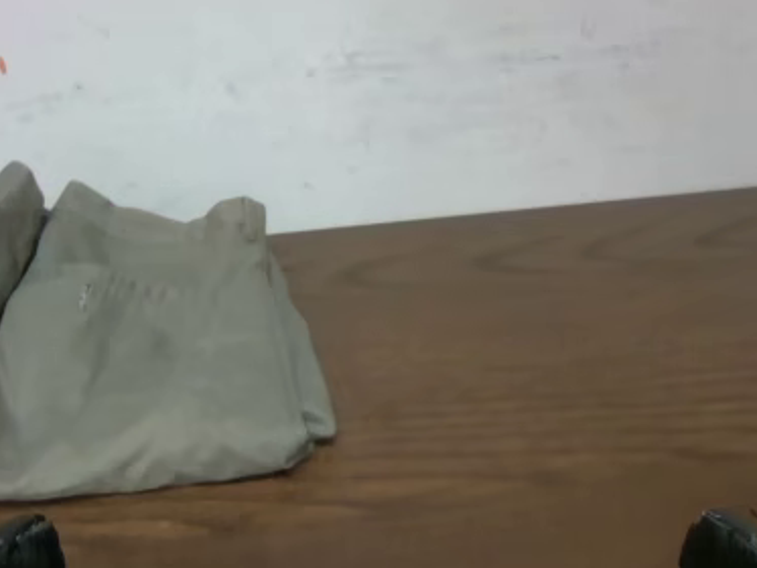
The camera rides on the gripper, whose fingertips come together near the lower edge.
Prompt: hmm, the cloth @ column 82, row 362... left of my hand or right?
Response: left

Prompt: Along the approach vector, what's the offset from the TCP to the cloth @ column 82, row 362?
Response: approx. 10.3 inches

